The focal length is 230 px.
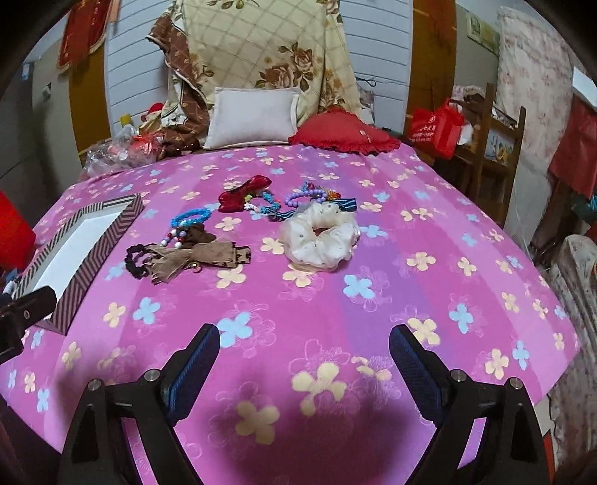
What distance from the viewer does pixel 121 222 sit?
1.071ft

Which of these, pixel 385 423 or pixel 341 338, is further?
pixel 341 338

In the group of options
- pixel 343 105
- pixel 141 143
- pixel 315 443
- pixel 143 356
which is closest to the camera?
pixel 315 443

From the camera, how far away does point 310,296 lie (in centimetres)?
25.0

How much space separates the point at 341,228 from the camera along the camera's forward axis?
0.29 m

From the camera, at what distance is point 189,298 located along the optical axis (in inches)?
9.52

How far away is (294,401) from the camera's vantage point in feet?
0.54

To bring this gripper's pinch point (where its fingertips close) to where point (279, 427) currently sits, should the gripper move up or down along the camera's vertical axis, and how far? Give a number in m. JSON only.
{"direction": "down", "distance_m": 0.092}

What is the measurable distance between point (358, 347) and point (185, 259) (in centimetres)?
22.8

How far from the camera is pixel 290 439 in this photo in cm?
14.1

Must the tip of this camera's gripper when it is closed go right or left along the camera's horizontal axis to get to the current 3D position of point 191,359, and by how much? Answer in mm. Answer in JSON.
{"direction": "left", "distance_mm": 45}

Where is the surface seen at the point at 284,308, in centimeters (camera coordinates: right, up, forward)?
(-1.6, -4.5, 23.7)

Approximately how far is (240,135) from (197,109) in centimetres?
28.7

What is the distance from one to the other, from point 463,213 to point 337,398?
1.592 feet

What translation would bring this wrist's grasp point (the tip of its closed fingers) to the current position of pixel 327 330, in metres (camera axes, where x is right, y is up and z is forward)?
(0.026, -0.028, 0.088)

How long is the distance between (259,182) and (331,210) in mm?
172

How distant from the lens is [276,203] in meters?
0.39

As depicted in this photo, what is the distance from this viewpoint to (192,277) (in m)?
0.27

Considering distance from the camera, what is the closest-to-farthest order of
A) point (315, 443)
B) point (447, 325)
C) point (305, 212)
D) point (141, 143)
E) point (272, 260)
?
1. point (315, 443)
2. point (447, 325)
3. point (272, 260)
4. point (305, 212)
5. point (141, 143)

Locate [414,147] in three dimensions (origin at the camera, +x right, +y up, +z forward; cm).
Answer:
(64.8, 66.8, 106.7)

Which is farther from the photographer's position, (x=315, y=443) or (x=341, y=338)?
(x=341, y=338)

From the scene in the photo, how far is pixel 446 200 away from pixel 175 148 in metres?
1.04

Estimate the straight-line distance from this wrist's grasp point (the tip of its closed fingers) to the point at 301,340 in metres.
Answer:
0.09

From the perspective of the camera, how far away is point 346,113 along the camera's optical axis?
2.887ft

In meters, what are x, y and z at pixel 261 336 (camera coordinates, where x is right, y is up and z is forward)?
(-0.037, -0.069, 0.211)

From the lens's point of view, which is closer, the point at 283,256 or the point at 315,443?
the point at 315,443

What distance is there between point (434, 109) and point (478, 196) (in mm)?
622
